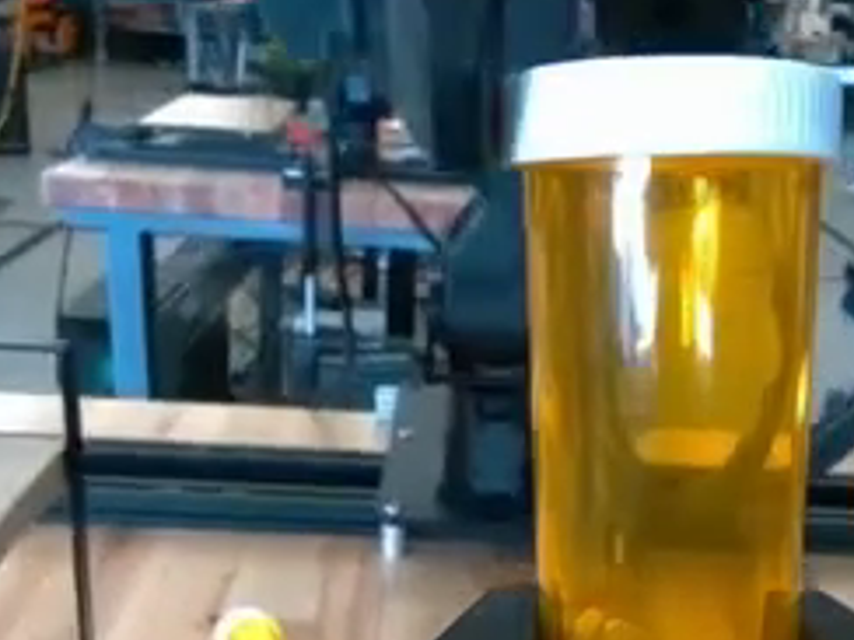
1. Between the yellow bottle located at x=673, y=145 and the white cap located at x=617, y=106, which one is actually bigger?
the yellow bottle
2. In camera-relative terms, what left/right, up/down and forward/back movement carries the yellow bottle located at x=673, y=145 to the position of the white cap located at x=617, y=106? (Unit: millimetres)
left 4 millimeters, up 3 millimeters and back 0 millimeters
